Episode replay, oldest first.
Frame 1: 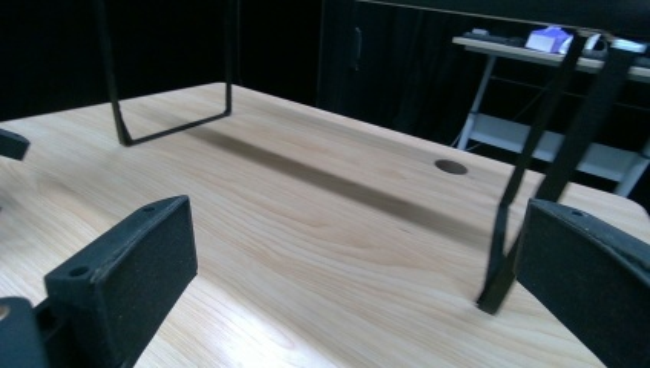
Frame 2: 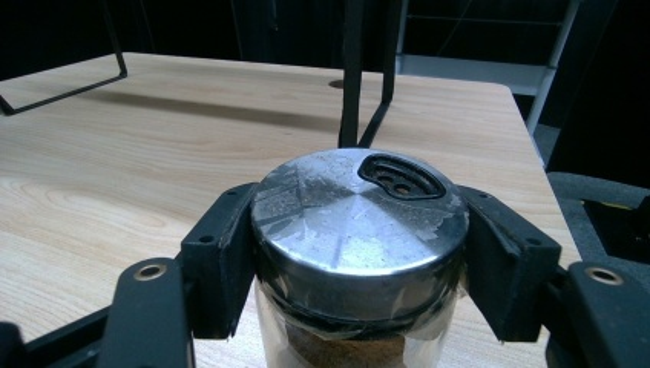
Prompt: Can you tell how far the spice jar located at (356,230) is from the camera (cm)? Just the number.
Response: 7.2

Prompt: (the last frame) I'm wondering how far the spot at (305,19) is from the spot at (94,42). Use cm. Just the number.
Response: 117.2

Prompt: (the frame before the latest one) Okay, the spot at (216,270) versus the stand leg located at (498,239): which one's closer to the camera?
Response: spot at (216,270)

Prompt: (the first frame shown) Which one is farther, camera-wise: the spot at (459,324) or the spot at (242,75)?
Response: spot at (242,75)

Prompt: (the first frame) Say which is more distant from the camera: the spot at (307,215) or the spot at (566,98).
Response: spot at (566,98)

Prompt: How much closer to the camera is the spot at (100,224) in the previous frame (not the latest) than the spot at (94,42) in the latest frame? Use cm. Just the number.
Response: 99.2

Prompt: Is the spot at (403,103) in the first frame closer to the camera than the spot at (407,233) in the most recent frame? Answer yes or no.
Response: no

